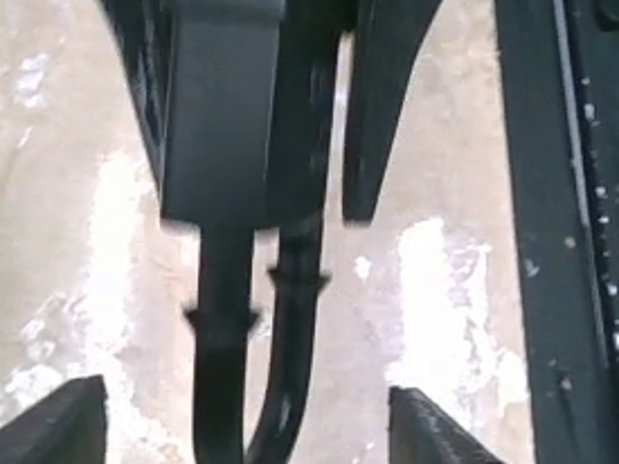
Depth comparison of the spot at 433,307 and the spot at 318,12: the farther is the spot at 433,307.
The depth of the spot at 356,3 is 14 cm.
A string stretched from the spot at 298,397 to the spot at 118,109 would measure 28 cm.
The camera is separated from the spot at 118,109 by 41 cm.
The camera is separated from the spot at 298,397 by 15 cm.
